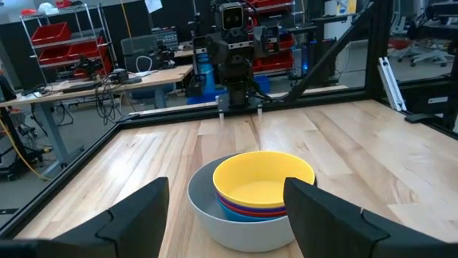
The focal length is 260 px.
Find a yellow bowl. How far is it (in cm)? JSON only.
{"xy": [251, 175], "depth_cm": 34.7}
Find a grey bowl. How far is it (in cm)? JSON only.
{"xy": [260, 236], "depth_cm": 26.0}
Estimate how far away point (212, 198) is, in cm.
35.7
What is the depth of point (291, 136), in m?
0.55
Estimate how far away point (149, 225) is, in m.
0.08
